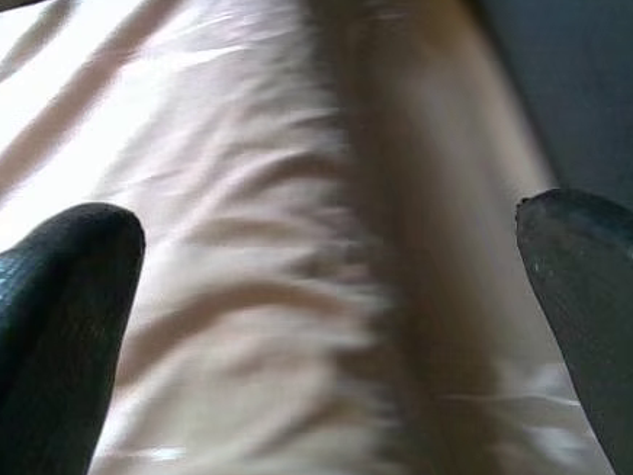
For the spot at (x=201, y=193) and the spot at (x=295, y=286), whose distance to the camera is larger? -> spot at (x=201, y=193)
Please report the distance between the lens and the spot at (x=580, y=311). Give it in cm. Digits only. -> 8
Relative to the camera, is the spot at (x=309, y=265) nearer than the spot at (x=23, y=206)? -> Yes
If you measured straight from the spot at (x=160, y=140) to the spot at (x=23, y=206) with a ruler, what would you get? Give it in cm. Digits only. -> 8
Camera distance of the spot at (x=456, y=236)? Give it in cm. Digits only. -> 41
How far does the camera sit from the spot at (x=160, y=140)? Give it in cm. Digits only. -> 33
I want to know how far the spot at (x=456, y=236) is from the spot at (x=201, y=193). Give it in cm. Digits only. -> 20
